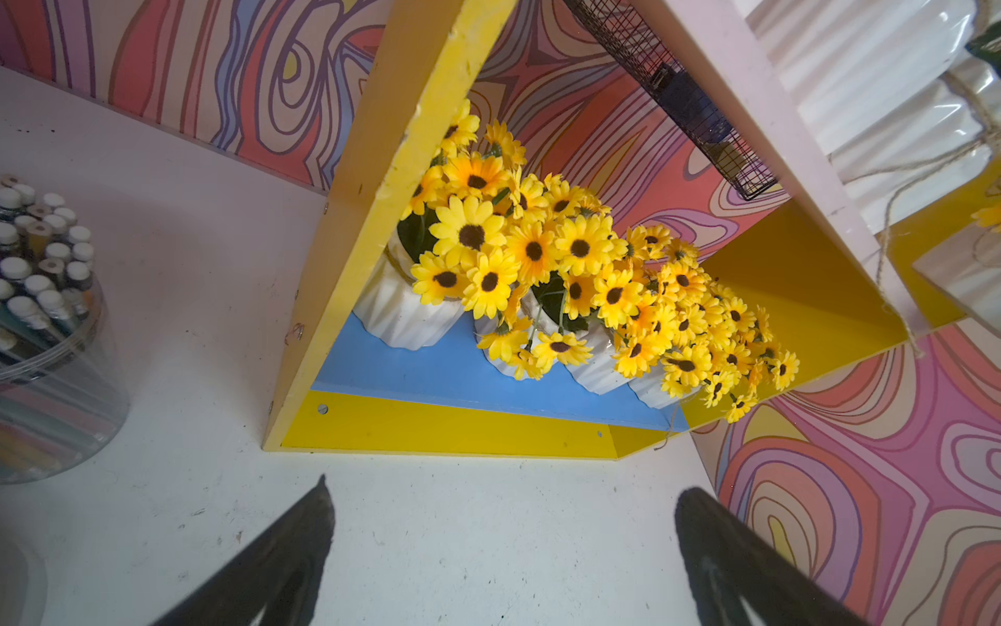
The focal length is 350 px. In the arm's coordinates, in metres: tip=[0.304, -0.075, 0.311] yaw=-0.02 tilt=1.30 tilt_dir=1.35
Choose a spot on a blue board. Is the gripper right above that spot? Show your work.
Blue board: pixel (446, 374)
Going straight down, the gripper lands at: (274, 610)
Error right in the picture ≈ 0.051 m
Error up in the picture ≈ 0.142 m
Picture right, in the arm's axes = (cos(yaw), sin(yaw)) = (cos(-0.02), sin(-0.02)) = (1.000, -0.020)
Picture up, in the arm's axes = (-sin(yaw), cos(yaw)) = (0.020, 1.000)
Move = error right × picture right + error up × picture up = 0.051 × (1.000, -0.020) + 0.142 × (0.020, 1.000) = (0.054, 0.141) m
Target = tip + move = (0.304, -0.075) + (0.054, 0.141) = (0.358, 0.066) m
Length of the move = √(0.054² + 0.141²) = 0.151 m
Lined up (within 0.02 m)? 0.151 ≥ 0.02, so no
